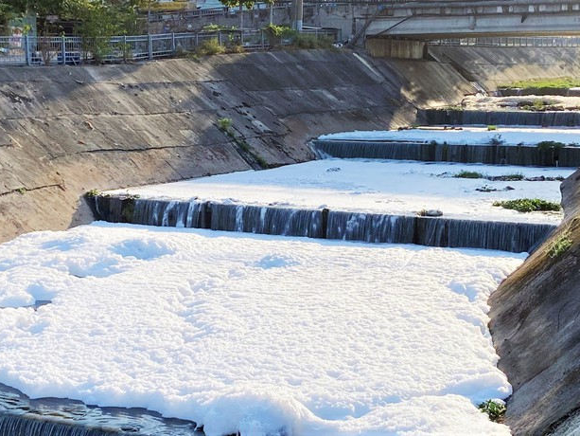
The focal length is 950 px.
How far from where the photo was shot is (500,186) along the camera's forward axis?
27268 mm

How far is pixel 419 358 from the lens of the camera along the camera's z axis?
1439 cm

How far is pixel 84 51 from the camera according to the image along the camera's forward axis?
33274mm

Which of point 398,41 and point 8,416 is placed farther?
point 398,41

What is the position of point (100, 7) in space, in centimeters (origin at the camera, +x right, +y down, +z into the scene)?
(-714, -794, 3599)

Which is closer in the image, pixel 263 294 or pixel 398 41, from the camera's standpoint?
pixel 263 294

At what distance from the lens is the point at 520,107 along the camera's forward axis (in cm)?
4747

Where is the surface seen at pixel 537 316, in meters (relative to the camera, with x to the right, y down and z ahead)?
(3.68, 1.45, 14.19)

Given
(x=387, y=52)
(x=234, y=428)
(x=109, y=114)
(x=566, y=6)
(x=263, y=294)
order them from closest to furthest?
1. (x=234, y=428)
2. (x=263, y=294)
3. (x=109, y=114)
4. (x=566, y=6)
5. (x=387, y=52)

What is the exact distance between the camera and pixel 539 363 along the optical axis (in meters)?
12.9

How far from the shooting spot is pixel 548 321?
13.5 metres

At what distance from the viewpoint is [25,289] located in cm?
1882

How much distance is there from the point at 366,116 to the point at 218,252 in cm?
2280

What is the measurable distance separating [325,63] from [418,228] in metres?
25.7

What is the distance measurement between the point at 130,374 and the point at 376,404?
387 cm

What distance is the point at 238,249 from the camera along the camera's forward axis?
2143 cm

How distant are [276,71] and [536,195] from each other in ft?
61.8

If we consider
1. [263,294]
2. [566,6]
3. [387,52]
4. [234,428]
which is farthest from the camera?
[387,52]

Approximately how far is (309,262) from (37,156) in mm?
9681

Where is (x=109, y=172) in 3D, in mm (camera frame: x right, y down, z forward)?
(-5219, -1325, 27550)

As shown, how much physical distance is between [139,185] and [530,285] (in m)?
14.9

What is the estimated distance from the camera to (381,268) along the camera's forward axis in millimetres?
19557

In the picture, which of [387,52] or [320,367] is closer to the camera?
[320,367]
